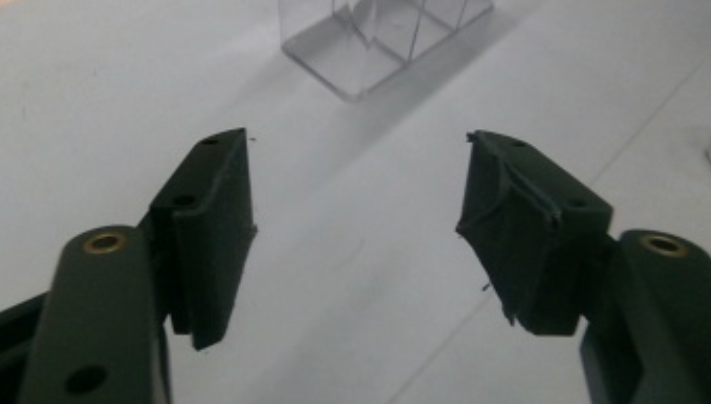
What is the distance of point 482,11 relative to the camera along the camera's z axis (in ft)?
0.910

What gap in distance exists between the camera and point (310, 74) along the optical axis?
9.47 inches

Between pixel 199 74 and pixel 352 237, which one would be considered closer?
pixel 352 237

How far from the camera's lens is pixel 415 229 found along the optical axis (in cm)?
19.4

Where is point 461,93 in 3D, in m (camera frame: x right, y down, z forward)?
(0.054, -0.056, 0.240)

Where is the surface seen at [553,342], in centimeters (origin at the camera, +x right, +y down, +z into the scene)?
(7.3, 5.2, 17.2)

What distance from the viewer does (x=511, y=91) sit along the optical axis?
24.3 cm

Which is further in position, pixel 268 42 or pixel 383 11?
pixel 268 42

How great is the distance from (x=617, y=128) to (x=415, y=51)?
10.9cm

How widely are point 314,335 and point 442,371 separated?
1.87 inches

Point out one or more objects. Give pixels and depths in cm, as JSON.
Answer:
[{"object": "organizer", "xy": [387, 13], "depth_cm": 20.4}]

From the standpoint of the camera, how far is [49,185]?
19.0 cm

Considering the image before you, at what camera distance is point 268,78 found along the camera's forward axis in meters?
0.236

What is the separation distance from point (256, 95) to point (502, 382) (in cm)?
17.0

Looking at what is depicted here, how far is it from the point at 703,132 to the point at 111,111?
295mm

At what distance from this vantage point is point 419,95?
0.777 feet

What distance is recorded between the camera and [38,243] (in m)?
0.175

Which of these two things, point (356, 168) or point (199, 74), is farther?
point (199, 74)
